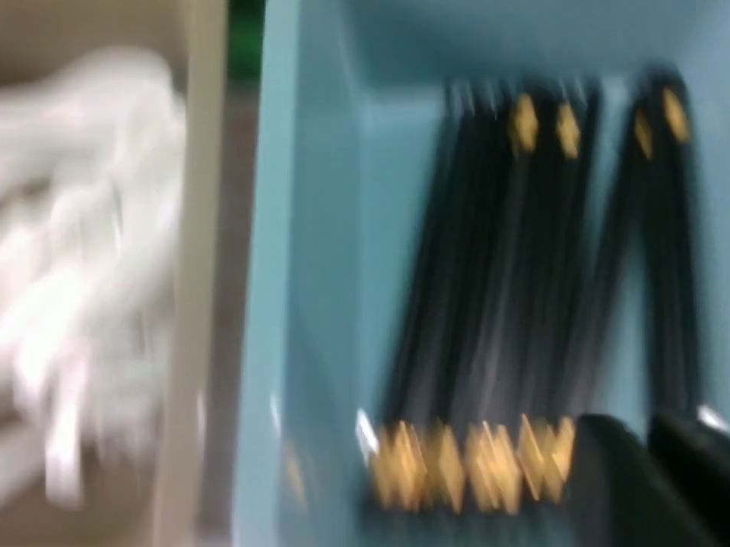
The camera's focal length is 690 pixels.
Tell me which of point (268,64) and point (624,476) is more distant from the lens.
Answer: Point (268,64).
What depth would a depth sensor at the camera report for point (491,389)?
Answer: 272 mm.
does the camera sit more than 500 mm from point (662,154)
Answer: No.
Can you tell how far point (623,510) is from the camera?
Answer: 83 mm.
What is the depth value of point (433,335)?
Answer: 284 mm.
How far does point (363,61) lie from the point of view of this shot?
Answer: 329 mm.
